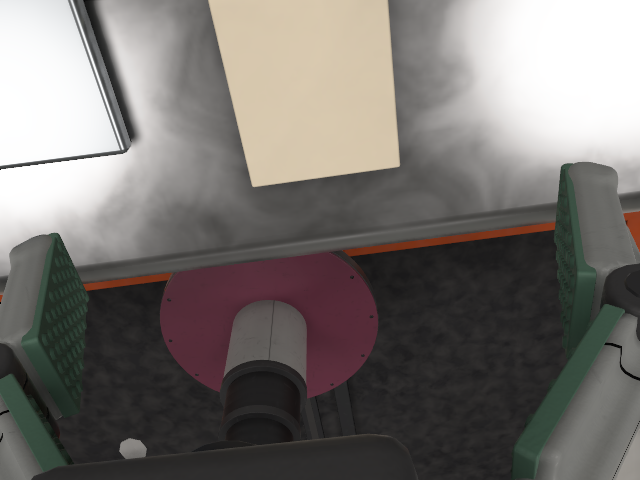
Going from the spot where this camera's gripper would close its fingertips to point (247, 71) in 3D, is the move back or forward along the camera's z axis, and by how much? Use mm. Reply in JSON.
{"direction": "forward", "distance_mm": 136}

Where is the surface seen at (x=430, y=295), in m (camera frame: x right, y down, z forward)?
(0.294, 0.148, 1.460)

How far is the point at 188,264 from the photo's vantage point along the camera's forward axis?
0.38 meters

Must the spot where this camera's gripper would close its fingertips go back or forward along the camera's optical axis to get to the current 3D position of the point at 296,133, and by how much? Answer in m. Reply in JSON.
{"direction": "forward", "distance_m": 0.155}

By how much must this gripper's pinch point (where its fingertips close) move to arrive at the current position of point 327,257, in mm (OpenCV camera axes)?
(18, 37, 933)

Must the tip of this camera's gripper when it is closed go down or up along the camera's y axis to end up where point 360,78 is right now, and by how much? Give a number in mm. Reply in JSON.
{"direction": "up", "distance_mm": 86}

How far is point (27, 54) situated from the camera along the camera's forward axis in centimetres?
29.0

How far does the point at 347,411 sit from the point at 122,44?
1.51 metres

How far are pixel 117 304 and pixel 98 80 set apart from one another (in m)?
1.26

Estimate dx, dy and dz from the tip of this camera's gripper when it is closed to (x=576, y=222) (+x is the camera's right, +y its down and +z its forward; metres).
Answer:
(0.061, -0.002, -0.036)

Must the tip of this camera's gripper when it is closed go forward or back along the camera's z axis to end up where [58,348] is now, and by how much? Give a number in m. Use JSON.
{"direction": "back", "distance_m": 0.033}

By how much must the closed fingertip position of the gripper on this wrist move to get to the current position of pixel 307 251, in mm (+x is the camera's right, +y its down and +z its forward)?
(-6, 10, 225)

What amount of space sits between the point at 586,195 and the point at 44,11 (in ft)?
0.90

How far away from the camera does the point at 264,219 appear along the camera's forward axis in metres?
0.36

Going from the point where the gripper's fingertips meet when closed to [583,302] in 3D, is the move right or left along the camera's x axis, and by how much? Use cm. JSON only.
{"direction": "right", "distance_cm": 5.7}

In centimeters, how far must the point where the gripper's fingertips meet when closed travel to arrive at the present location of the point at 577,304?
7.4

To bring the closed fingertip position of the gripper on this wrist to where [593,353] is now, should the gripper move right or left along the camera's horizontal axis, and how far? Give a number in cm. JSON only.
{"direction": "right", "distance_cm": 4.8}

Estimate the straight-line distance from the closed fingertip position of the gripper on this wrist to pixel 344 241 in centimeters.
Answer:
21.7

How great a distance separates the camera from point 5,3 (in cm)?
27.6

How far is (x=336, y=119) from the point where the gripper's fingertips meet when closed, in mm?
165
